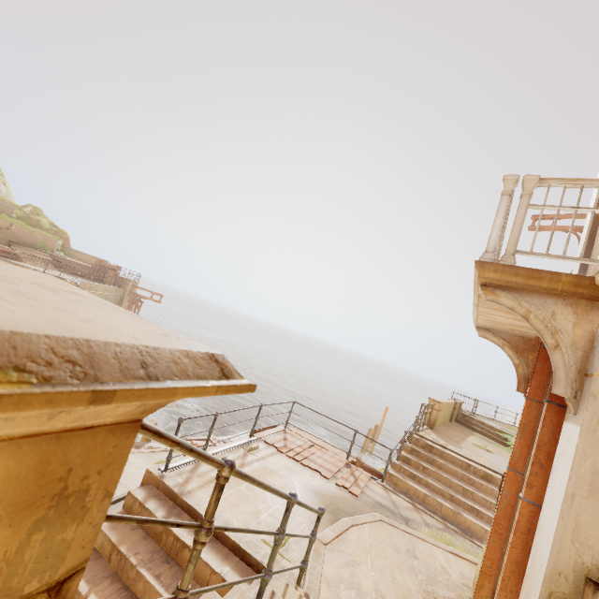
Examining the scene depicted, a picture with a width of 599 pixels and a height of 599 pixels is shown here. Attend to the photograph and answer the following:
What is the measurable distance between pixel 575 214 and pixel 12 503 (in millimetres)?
4406

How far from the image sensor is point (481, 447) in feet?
39.8

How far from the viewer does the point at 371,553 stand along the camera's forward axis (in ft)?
16.6

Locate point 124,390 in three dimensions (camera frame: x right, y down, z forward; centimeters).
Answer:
(-23, 12, 39)

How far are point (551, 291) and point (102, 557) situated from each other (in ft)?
22.1

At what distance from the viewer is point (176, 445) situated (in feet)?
4.14

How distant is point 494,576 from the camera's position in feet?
14.0

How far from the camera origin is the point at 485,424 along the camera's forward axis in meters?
17.0

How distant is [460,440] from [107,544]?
41.0 ft

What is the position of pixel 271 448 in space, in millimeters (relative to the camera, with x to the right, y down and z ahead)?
(-757, 4093, 8211)

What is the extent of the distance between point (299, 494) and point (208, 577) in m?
2.63

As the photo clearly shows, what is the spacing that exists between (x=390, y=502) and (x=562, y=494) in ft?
19.7

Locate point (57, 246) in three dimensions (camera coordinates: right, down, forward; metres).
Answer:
(-23.22, -5.08, 28.75)

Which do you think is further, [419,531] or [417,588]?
[419,531]

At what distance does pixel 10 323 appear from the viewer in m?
0.35

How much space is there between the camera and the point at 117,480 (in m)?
0.59

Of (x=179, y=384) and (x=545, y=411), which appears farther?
(x=545, y=411)

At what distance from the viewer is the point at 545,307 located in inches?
122

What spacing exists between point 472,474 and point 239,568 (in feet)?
26.2

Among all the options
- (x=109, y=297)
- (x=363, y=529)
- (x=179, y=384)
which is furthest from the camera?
(x=109, y=297)

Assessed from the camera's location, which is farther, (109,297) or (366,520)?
(109,297)

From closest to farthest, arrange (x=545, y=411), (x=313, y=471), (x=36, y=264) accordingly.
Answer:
1. (x=545, y=411)
2. (x=313, y=471)
3. (x=36, y=264)

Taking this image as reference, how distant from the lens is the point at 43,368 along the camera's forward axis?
0.34 m
